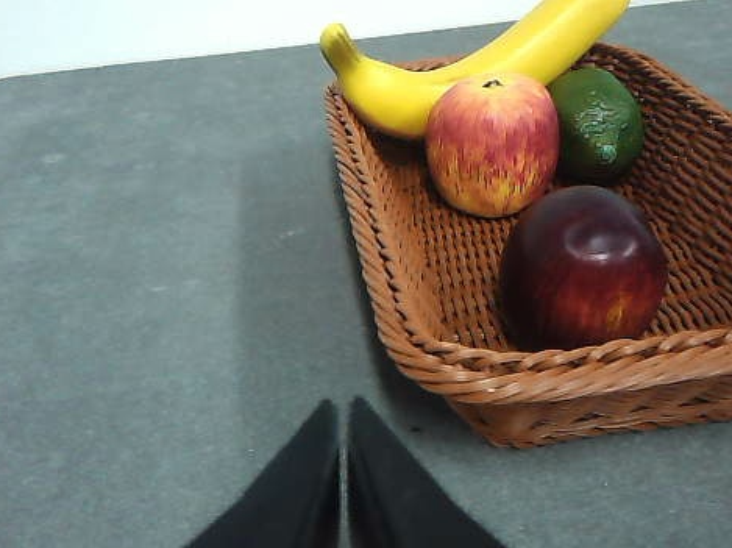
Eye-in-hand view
> Should a gripper that must stay clear of the green fruit at (598, 108) avoid moving left from the banana at (392, 99), as seen by the camera?
No.
> Turn this photo 90° to the right: does the green fruit at (598, 108) end up below or above the banana at (392, 99)?
Below.
> To centre the apple at (493, 124) by trimming the frame, which side should I trim, left or right?
Left.
> Is the apple at (493, 124)'s pixel x-coordinate greater than half the image width?
Yes.
